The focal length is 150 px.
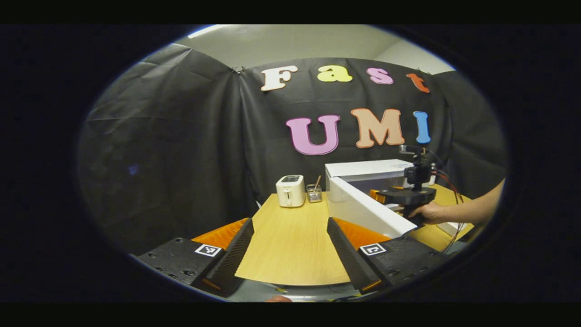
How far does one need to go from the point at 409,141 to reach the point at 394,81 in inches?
19.60

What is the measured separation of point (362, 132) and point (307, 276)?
2.767ft

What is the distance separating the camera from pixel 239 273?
28.4cm

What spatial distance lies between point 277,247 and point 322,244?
0.151m

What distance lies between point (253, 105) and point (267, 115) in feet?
0.412

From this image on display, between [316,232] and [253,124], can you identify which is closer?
[316,232]

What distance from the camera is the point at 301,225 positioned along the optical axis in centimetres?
55.2

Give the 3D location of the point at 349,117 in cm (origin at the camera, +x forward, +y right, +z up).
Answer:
(77.4, 35.5, 34.4)

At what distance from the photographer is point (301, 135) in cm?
82.8

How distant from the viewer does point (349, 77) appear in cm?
71.3

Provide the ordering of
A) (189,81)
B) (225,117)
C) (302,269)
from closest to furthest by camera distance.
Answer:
(302,269)
(189,81)
(225,117)

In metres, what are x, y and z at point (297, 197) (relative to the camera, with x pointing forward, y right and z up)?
(0.677, 0.032, -0.158)

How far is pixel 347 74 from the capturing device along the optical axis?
0.709 meters

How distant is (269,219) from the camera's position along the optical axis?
2.034 feet

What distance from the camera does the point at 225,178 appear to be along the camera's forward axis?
0.731 m

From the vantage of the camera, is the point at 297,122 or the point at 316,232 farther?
the point at 297,122

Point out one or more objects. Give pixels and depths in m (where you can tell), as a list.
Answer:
- small white toaster (290, 190): 0.660 m
- glass holder (313, 193)
- wooden table (290, 245): 0.422 m
- white microwave (363, 170)

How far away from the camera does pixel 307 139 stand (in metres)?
0.830
